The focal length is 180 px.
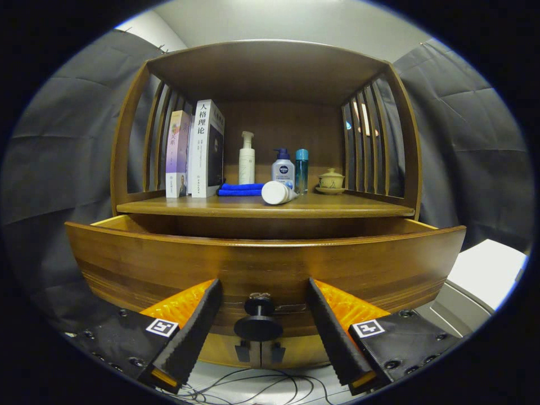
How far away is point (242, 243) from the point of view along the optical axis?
5.30 inches

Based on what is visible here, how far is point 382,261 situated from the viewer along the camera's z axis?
0.141m

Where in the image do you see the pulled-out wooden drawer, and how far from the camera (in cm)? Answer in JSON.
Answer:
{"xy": [264, 264], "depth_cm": 13.7}

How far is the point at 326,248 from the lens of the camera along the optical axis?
0.136 meters

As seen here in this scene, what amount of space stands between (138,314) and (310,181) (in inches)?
23.36

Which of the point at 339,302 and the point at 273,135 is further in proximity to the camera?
the point at 273,135

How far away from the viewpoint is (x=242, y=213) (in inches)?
9.80

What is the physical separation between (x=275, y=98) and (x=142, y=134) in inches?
27.69

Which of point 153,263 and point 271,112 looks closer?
point 153,263

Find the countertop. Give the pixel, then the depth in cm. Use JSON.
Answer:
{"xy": [264, 209], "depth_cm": 25.2}

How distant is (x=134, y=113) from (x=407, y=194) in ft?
1.815

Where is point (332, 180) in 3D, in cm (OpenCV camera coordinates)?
(17.5, -7.1, 49.3)

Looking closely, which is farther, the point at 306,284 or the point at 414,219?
the point at 414,219

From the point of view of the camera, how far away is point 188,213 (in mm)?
253

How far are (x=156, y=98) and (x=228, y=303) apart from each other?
507mm

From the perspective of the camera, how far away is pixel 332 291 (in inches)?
4.51

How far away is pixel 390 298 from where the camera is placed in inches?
5.85

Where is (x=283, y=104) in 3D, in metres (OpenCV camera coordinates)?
(0.047, -0.396, 0.565)

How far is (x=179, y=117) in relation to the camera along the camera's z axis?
359mm
